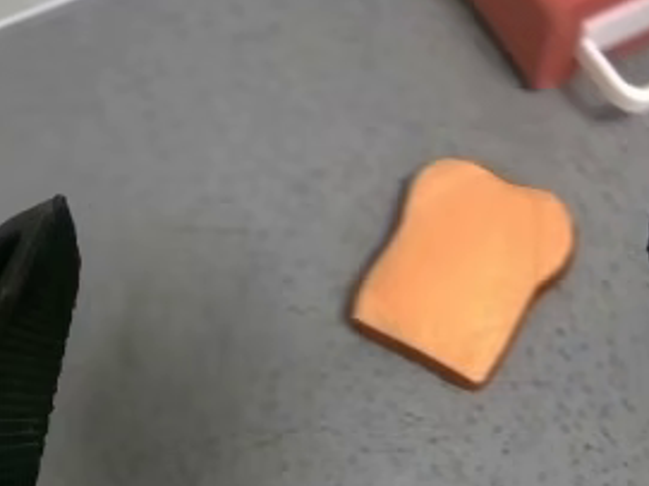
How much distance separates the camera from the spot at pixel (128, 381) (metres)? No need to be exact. 0.43
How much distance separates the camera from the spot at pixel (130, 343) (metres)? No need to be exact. 0.44
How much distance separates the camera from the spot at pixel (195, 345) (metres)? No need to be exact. 0.43
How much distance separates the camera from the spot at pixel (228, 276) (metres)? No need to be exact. 0.45
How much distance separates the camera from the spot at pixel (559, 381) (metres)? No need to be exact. 0.41
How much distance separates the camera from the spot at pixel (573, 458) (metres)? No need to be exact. 0.39
